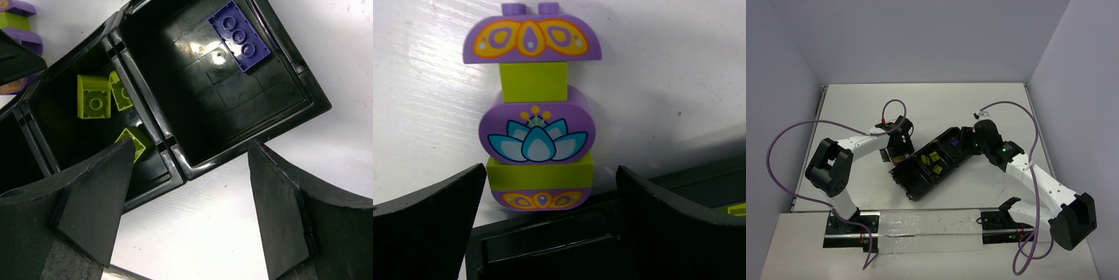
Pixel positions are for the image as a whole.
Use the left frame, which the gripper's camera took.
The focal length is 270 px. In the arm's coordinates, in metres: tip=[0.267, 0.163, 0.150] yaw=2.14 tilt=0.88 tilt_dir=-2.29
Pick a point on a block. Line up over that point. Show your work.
Block: at (10, 22)
Spot straight below the gripper: (239, 124)
Gap right in the image ≈ -0.270 m
Gap up in the image ≈ 0.118 m
Image right, in the arm's axes = (cos(yaw), sin(yaw)) = (cos(2.14), sin(2.14)) = (-0.539, 0.842)
Image up, in the arm's axes = (-sin(yaw), cos(yaw)) = (-0.842, -0.539)
Move = gap right × image right + gap up × image up = -0.270 × (-0.539, 0.842) + 0.118 × (-0.842, -0.539) = (0.046, -0.291) m
New position = tip + move = (0.267, 0.163) + (0.046, -0.291) = (0.313, -0.128) m
Distance to move = √(0.046² + (-0.291)²) = 0.295 m
Lined up already (within 0.02 m)? 0.295 ≥ 0.02, so no
